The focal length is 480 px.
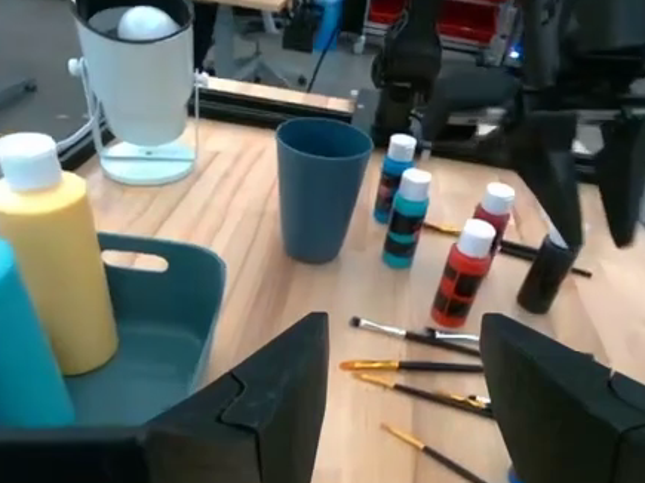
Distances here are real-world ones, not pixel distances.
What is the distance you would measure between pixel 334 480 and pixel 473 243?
0.201m

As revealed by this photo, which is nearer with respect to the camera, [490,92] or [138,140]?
[490,92]

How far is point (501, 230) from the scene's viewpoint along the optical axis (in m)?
0.442

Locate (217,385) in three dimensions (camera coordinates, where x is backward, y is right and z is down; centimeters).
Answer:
(-7.3, -1.6, 2.2)

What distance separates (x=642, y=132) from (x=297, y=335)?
0.844 ft

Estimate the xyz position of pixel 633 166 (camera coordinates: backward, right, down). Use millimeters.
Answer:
(-256, 175, -42)

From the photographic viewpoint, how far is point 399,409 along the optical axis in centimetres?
34.1

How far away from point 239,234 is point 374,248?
0.140 meters

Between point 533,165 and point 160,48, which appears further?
point 160,48

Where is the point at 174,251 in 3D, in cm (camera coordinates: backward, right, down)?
(-35.0, -10.4, 0.7)

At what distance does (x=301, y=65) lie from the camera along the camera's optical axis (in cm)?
351.7

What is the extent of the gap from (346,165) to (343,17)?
3877mm

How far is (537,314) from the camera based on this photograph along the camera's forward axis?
44.3 cm

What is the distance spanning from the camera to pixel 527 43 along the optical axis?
0.274 meters

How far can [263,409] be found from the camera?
0.213 feet

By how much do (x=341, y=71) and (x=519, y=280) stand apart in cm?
341.1

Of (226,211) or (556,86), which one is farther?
(226,211)

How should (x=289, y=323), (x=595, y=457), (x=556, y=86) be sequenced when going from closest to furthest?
(x=595, y=457), (x=556, y=86), (x=289, y=323)

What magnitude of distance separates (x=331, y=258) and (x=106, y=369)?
0.218 meters

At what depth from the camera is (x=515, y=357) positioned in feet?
0.272

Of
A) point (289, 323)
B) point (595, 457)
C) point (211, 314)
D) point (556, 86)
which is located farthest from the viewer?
point (289, 323)

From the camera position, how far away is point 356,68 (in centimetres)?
375.1

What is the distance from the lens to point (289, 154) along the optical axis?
40.2 cm
